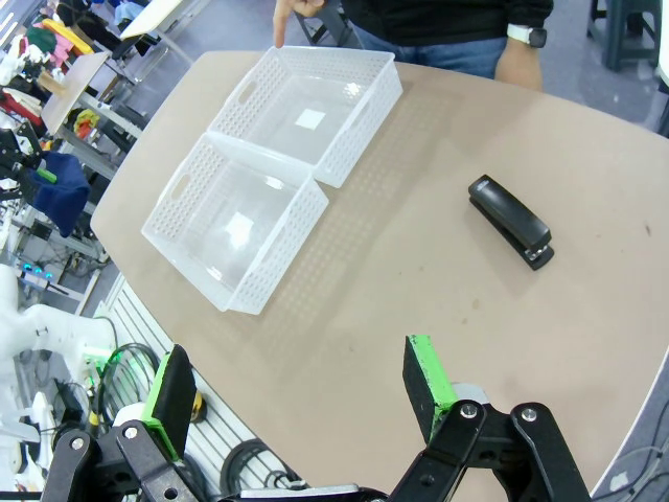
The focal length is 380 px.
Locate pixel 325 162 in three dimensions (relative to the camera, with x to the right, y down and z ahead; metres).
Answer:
(-0.012, -0.125, 0.481)

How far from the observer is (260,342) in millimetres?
507

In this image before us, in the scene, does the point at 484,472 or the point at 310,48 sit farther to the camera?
the point at 310,48

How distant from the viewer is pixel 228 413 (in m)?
0.66

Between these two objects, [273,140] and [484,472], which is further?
[273,140]

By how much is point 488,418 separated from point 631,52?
1904mm

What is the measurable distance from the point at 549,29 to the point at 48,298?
4286 mm

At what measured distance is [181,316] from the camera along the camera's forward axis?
60.0 cm

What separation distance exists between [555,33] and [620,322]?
1854mm

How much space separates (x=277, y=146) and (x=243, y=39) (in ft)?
8.67

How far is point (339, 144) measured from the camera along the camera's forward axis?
484 millimetres

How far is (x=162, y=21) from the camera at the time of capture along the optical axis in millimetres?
1516

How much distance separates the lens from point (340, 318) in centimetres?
46.5

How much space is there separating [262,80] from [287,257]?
1.210 feet

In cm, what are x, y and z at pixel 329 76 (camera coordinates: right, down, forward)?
(-0.9, -32.1, 61.9)

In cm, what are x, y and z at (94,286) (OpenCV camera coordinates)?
(-180.6, 20.3, 246.0)

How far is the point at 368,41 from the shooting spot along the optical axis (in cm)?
64.8

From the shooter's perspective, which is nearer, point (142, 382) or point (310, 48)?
point (310, 48)

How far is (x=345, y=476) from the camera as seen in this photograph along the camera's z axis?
39.0 cm

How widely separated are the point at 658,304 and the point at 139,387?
3.243 feet

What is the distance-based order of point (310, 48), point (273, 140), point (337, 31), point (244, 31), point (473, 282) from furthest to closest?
point (244, 31) > point (337, 31) > point (273, 140) > point (310, 48) > point (473, 282)

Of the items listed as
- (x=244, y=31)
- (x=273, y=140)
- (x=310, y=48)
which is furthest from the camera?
(x=244, y=31)

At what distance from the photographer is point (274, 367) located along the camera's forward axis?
0.48 metres
